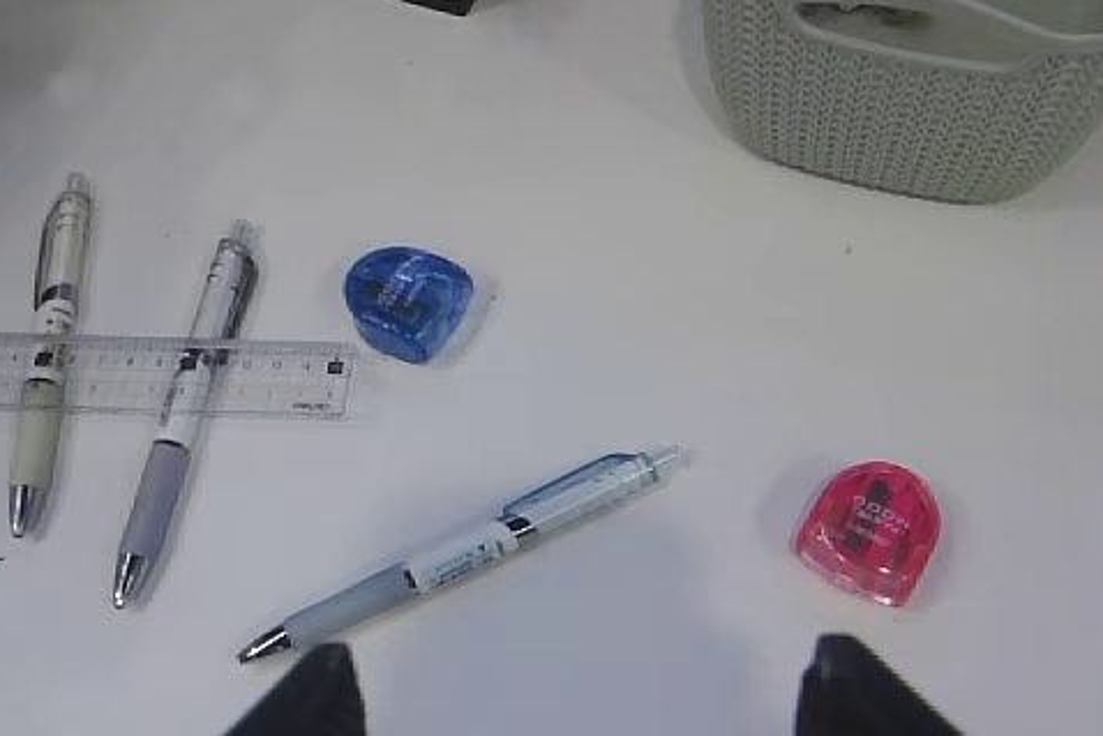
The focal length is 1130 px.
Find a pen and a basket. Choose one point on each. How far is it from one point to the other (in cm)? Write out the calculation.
Pen: pixel (612, 478), depth ≈ 35.7 cm
Basket: pixel (956, 102), depth ≈ 35.6 cm
Difference in the image plane ≈ 15.9 cm
Depth difference = 35.7 - 35.6 = 0.1 cm
Distance = sqrt(difference in the image plane^2 + depth difference^2) = sqrt(15.9^2 + 0.1^2) = 15.9 cm
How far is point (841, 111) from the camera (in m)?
0.378
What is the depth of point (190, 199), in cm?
43.2
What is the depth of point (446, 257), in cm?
41.3
